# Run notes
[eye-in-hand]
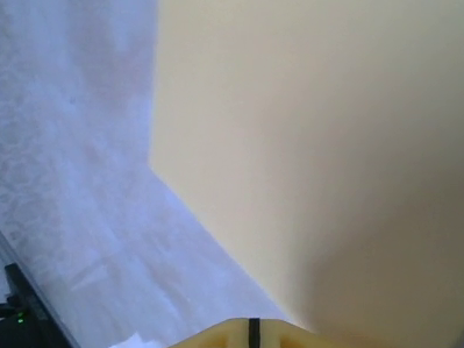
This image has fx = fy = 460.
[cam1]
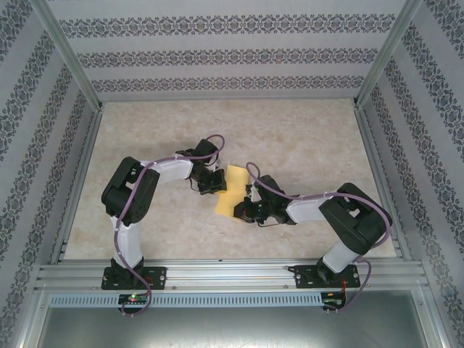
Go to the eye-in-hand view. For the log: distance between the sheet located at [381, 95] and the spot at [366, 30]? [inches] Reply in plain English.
As the crow flies, the sheet located at [381, 95] to the spot at [366, 30] is 0.4 inches.
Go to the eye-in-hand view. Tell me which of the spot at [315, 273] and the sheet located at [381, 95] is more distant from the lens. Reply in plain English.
From the camera's viewpoint, the farther of the spot at [315, 273] and the sheet located at [381, 95] is the spot at [315, 273].
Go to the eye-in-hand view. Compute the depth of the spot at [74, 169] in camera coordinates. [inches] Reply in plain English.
The spot at [74, 169] sits 8.3 inches from the camera.
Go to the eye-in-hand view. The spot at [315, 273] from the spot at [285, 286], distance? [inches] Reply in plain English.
The spot at [285, 286] lies at a distance from the spot at [315, 273] of about 0.5 inches.
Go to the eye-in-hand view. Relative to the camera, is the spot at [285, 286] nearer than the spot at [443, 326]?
No.
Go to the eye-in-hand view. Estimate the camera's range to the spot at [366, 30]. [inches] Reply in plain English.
The camera is separated from the spot at [366, 30] by 2.6 inches.
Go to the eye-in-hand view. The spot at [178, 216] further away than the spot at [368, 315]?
Yes.
